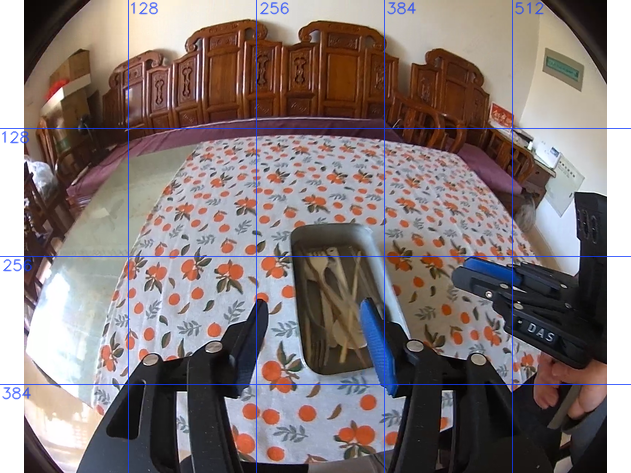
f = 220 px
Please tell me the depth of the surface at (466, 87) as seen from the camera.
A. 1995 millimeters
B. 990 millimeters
B. 990 millimeters
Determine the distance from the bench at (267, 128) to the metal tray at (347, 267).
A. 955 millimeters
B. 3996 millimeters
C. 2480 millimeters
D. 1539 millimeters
A. 955 millimeters
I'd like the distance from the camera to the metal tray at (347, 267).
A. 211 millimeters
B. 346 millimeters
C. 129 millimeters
B. 346 millimeters
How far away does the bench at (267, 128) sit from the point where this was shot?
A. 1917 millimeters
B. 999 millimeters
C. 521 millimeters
B. 999 millimeters
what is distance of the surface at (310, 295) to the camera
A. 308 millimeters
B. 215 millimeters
A. 308 millimeters
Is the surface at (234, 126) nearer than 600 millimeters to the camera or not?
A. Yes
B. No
B. No
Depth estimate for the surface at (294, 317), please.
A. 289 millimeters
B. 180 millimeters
A. 289 millimeters
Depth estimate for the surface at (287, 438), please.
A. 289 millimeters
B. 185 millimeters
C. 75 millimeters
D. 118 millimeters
B. 185 millimeters
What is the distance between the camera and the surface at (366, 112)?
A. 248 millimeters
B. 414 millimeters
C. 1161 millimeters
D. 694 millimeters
C. 1161 millimeters
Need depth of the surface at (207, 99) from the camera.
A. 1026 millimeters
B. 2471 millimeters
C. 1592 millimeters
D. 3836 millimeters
A. 1026 millimeters
